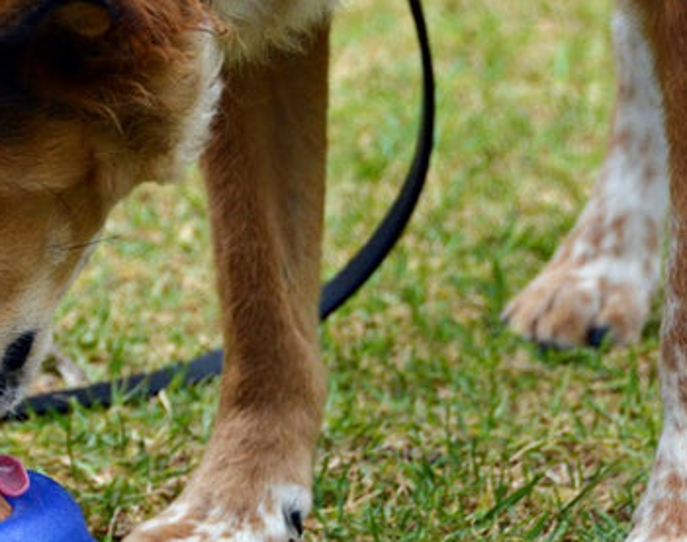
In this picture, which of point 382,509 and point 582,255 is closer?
point 382,509

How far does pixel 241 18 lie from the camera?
2931 mm

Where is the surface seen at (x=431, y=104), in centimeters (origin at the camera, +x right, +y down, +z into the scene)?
(18, -34, 384)

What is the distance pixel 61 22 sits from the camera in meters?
2.41

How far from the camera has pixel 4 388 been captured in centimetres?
286

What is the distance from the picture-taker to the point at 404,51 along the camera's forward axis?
6147mm

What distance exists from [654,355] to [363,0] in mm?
2751

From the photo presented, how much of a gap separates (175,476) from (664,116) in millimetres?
1173

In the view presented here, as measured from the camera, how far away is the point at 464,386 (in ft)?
13.0

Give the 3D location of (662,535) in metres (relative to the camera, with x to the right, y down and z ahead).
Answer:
(0.51, 0.43, 3.01)

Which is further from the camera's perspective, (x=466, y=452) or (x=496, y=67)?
(x=496, y=67)

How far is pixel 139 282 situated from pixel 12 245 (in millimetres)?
1864

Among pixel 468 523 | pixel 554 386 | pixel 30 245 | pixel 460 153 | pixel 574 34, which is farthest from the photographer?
pixel 574 34

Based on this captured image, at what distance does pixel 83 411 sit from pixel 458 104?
86.5 inches

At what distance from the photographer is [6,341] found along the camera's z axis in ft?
9.10

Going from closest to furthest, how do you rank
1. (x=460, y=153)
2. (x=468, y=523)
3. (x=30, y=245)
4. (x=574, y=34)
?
1. (x=30, y=245)
2. (x=468, y=523)
3. (x=460, y=153)
4. (x=574, y=34)

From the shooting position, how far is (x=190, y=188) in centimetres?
505

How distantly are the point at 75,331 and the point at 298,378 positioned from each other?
1020 millimetres

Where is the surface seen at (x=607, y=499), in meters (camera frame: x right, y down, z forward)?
(0.48, 0.42, 3.42)

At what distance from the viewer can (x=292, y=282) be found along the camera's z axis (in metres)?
3.48

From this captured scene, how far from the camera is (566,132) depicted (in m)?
5.44

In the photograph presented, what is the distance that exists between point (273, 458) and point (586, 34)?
10.7 ft

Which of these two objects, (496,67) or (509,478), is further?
(496,67)
